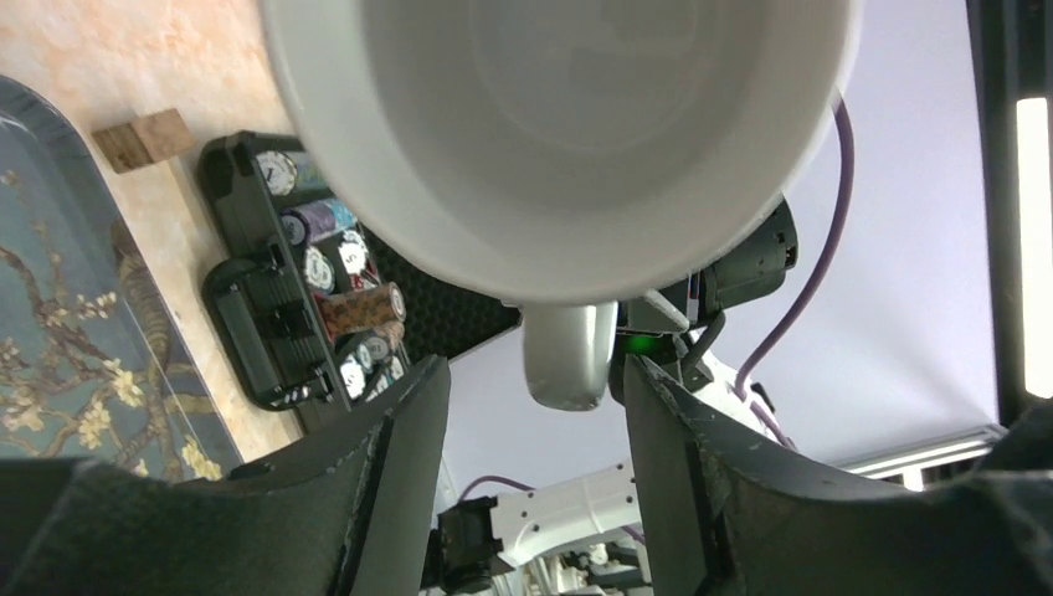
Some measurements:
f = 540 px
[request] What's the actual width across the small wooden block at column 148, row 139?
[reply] I'd estimate 3.1 centimetres.
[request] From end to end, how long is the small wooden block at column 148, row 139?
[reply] 6.1 centimetres or so.
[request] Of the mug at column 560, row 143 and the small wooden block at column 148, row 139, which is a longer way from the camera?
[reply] It's the small wooden block.
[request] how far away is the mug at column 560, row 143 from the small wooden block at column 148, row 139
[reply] About 37.3 centimetres apart.
